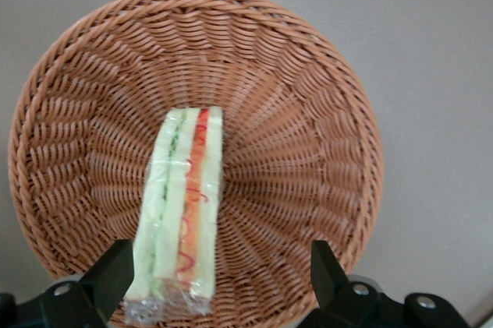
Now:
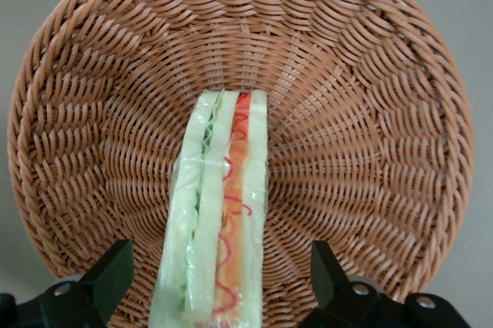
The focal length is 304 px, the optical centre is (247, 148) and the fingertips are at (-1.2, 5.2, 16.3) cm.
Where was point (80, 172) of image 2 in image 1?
[69, 180]
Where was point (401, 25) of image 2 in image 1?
[316, 54]
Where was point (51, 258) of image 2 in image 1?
[44, 254]
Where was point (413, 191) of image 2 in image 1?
[343, 182]
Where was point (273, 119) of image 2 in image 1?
[229, 129]
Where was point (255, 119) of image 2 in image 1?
[212, 129]
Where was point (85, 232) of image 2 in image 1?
[73, 232]
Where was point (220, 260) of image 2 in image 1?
[181, 235]
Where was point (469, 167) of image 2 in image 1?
[380, 160]
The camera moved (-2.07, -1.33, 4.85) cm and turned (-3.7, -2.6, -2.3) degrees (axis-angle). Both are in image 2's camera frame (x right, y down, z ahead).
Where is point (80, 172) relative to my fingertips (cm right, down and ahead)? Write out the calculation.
In image 1: (69, 180)
Lens distortion: small
Corrected for the turn = (69, 180) rotated by (3.7, 2.6, 2.3) degrees = (87, 153)
Shift in y = 153 - 172 = -19 px
Pixels from centre = 153 - 148 = 5 px
Depth = (focal length * move down - pixels from centre * move ahead) / shift = (304 * (-1.33) - 5 * 4.85) / (-19) = (-404.32 - 24.25) / (-19) = -428.57 / (-19) = 22.6 cm
Right of the camera = (x - centre x) * depth / focal length = (80 - 247) * 22.6 / 304 = -12.4 cm
Down from the camera = (y - centre y) * depth / focal length = (172 - 148) * 22.6 / 304 = 1.8 cm
From the fingertips = (right, down, depth) - fingertips = (-12.4, 1.8, 22.6) - (-1.2, 5.2, 16.3) = (-11.2, -3.4, 6.3) cm
Between the fingers? no
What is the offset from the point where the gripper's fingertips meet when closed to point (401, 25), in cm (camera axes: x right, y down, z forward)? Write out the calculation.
In image 1: (316, 54)
Lens distortion: small
Corrected for the turn = (316, 54) rotated by (3.7, 2.6, 2.3) degrees = (337, 34)
Shift in x = 337 - 401 = -64 px
Pixels from centre = 337 - 247 = 90 px
Depth = (focal length * move right - pixels from centre * move ahead) / shift = (304 * (-2.07) - 90 * 4.85) / (-64) = (-629.28 - 436.5) / (-64) = -1065.78 / (-64) = 16.7 cm
Right of the camera = (x - centre x) * depth / focal length = (401 - 247) * 16.7 / 304 = 8.5 cm
Down from the camera = (y - centre y) * depth / focal length = (25 - 148) * 16.7 / 304 = -6.8 cm
From the fingertips = (right, down, depth) - fingertips = (8.5, -6.8, 16.7) - (-1.2, 5.2, 16.3) = (9.7, -12.0, 0.4) cm
Between the fingers? no
